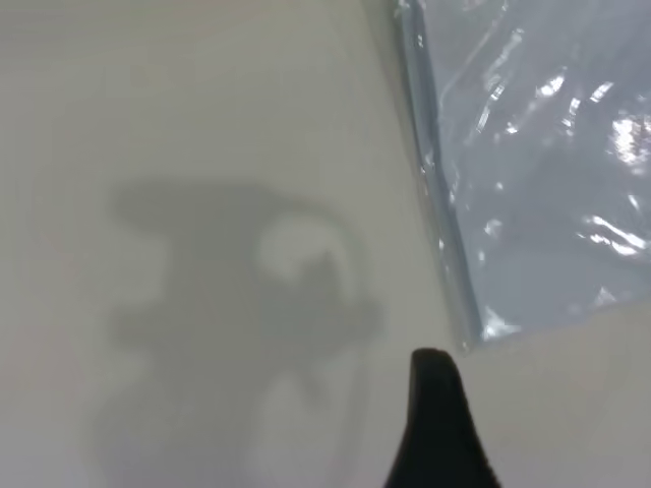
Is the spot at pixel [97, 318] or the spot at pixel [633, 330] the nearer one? spot at pixel [97, 318]
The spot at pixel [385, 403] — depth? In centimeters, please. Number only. 39.0
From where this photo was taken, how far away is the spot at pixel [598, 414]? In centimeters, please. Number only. 41.5
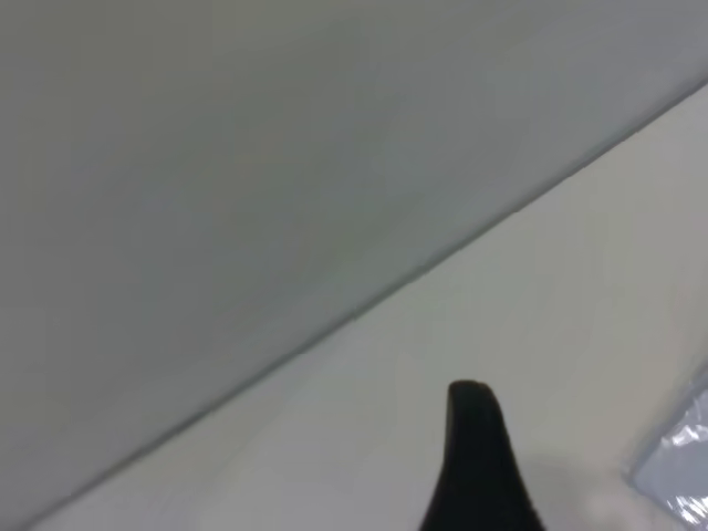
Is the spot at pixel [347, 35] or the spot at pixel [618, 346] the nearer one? spot at pixel [347, 35]
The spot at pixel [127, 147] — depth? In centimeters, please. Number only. 45.7
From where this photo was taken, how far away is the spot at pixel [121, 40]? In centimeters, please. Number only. 40.2
